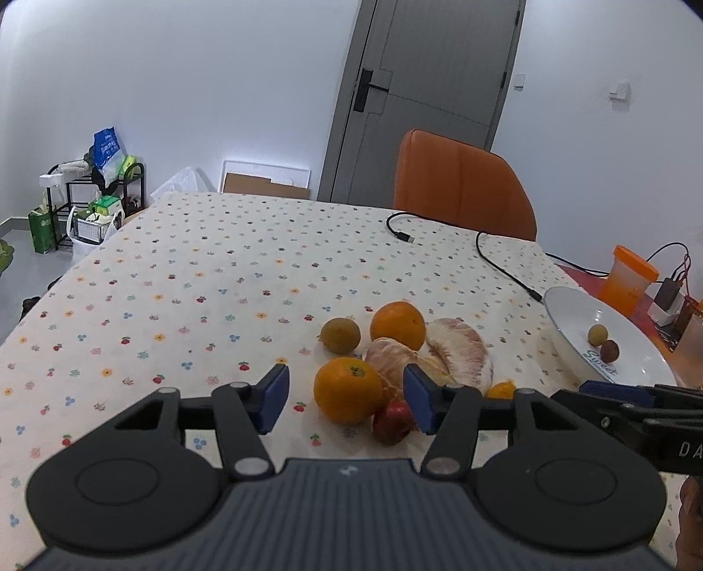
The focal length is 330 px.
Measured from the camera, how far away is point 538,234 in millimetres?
1238

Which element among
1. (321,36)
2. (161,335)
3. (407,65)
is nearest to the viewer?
(161,335)

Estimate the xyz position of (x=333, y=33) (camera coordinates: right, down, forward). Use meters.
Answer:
(-0.073, -1.275, 1.232)

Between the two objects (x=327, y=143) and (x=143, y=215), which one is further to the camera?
(x=327, y=143)

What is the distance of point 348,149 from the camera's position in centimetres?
157.1

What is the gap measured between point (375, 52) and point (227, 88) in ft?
2.503

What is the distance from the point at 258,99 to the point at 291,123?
22.0cm

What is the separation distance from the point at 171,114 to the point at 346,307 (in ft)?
5.553

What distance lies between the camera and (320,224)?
433 millimetres

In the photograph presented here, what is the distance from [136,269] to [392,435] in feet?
0.846

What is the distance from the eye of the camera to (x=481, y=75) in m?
1.383

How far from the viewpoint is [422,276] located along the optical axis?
35.8 cm

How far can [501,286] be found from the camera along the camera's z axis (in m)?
0.391

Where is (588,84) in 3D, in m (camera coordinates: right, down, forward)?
(0.973, -0.844, 0.841)

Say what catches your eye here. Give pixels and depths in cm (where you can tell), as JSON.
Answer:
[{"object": "orange-lidded cup", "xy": [629, 277]}, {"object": "clear cup", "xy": [692, 347]}, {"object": "brown kiwi", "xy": [339, 335], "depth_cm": 22.1}, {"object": "black cable", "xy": [504, 271]}, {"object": "orange chair", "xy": [462, 185], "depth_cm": 71.7}, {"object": "small red fruit", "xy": [392, 422], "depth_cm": 16.5}]

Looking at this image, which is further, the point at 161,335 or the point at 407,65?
the point at 407,65

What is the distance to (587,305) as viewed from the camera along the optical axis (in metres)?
0.341

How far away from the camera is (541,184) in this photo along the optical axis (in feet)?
3.986
